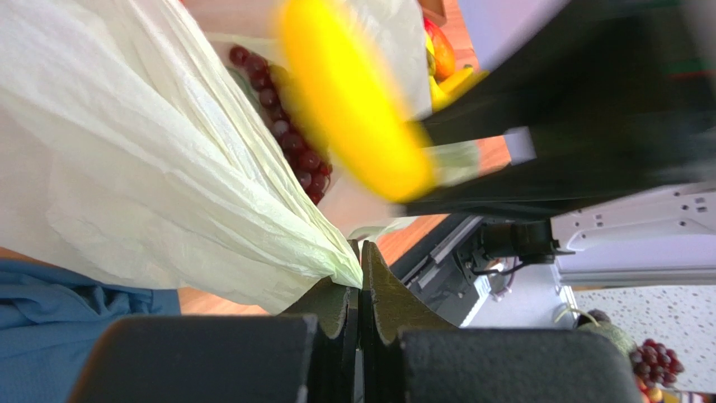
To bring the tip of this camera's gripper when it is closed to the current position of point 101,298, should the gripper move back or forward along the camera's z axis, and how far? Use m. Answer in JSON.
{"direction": "forward", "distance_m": 0.095}

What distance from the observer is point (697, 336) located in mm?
1979

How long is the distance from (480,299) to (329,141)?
542mm

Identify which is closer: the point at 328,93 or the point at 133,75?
the point at 133,75

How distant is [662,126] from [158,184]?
0.516 ft

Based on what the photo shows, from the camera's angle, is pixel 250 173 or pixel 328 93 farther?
pixel 328 93

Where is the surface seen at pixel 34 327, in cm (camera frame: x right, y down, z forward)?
(-19.6, 7.3, 21.5)

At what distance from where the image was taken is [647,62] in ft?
0.387

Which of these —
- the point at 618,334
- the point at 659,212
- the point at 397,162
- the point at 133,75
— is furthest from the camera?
the point at 618,334

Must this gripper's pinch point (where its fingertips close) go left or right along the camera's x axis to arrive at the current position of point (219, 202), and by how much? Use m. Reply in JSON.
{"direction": "left", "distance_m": 0.043}

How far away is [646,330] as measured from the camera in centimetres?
211.1

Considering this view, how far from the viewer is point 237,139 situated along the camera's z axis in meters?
0.107

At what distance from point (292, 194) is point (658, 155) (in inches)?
4.46

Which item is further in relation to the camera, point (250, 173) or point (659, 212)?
point (659, 212)

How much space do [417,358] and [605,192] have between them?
126 millimetres

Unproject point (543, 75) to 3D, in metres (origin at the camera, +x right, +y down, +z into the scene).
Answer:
(0.072, -0.051, 0.143)

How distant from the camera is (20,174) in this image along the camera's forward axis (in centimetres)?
23.9

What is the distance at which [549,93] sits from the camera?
6.06 inches

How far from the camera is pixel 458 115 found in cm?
16.8

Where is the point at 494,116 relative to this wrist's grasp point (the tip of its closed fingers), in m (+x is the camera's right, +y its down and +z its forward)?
(0.063, -0.061, 0.022)

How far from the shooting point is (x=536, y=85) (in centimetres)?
14.9

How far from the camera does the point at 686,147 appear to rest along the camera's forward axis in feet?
0.351

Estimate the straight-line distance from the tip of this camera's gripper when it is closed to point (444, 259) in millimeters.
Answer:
447

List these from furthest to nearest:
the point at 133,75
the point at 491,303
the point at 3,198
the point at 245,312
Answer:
1. the point at 491,303
2. the point at 245,312
3. the point at 3,198
4. the point at 133,75

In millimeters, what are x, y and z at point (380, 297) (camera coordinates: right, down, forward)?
(4, 23, 91)

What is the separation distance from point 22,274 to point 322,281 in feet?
0.814

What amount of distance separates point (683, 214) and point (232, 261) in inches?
18.98
